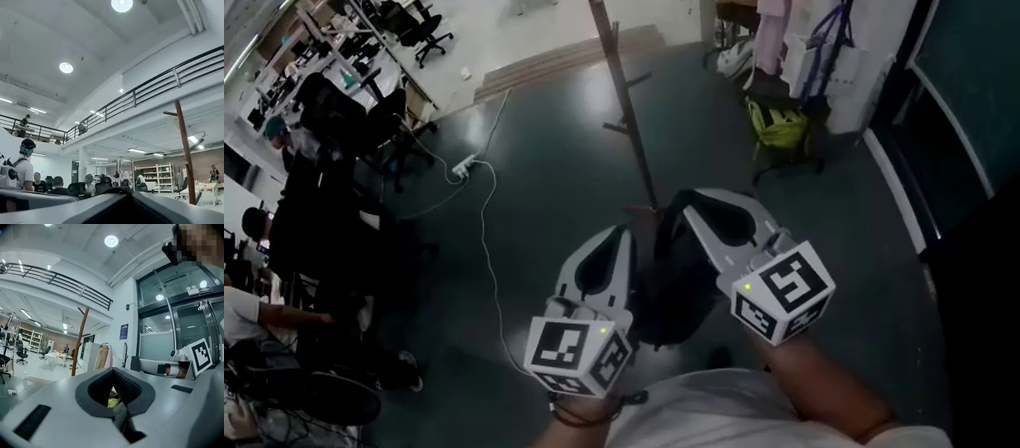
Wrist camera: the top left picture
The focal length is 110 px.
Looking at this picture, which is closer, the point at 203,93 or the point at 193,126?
the point at 203,93

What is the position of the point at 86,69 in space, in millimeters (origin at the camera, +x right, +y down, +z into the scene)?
(-1215, -2028, 5525)

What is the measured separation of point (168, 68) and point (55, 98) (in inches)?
262.91

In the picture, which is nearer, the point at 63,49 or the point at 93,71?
the point at 63,49

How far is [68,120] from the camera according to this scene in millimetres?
8168

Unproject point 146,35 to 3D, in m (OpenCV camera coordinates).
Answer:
(1.133, -2.832, 3.794)

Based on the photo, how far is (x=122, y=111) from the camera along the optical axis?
3669mm

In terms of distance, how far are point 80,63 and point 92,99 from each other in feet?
6.076

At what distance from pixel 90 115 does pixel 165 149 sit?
161.27 inches

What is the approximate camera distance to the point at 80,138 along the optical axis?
4.608 metres

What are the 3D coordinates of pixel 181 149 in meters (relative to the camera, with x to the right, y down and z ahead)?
(3.850, 2.015, 5.288)

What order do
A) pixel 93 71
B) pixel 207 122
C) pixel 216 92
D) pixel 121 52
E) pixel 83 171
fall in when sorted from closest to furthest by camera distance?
pixel 216 92, pixel 207 122, pixel 83 171, pixel 121 52, pixel 93 71

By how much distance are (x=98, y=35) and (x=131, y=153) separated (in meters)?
5.675

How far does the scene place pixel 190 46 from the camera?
2.543 metres

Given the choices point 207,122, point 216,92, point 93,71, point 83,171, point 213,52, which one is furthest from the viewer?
point 93,71

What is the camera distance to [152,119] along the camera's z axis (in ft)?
7.791

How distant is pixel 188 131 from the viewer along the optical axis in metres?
3.329

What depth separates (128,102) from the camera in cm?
355.3

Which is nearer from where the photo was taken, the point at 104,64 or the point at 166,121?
the point at 166,121

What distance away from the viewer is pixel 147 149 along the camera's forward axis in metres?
5.130

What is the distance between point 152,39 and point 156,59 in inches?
32.30

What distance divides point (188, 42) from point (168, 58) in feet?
2.561

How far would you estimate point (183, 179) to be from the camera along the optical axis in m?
4.418
